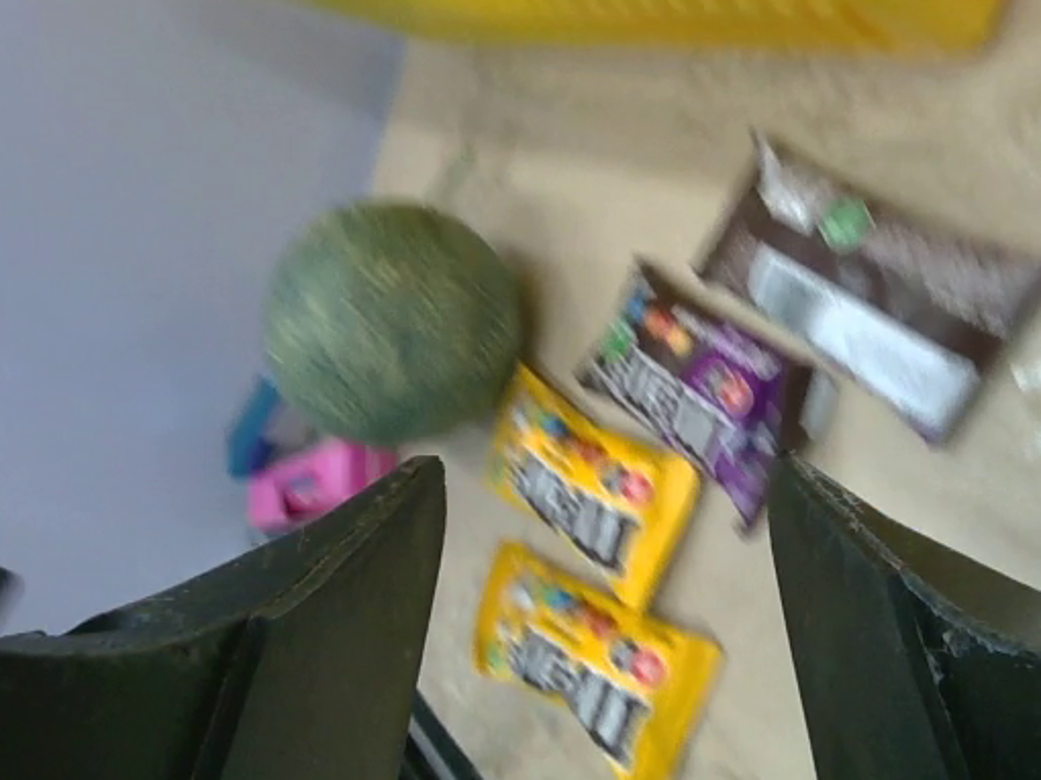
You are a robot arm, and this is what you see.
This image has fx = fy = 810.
To wedge a folded napkin into the gap between the green netted melon and the yellow packet at column 631, row 674, which side of the yellow packet at column 631, row 674 should it go against, from the camera's view: left or right?
left

Dragging a cursor across the photo from the left edge to the right edge, which would it pass first, the green netted melon or the yellow packet at column 631, row 674?
the green netted melon

